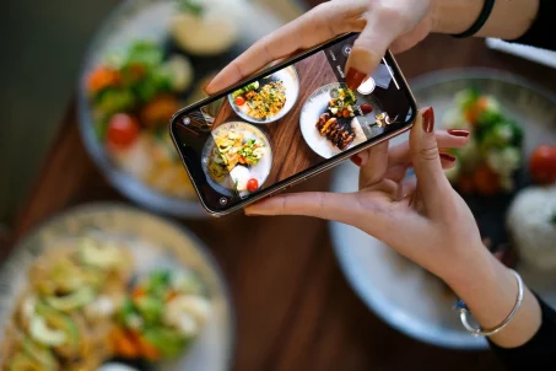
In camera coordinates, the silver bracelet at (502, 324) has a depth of 57.7 cm.
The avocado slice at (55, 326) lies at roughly 71.7 cm from the camera.
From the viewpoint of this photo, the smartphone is 55.0 cm away.
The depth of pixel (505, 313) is 57.6 cm.
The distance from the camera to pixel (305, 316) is 73.2 cm.
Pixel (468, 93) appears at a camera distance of 69.3 cm.
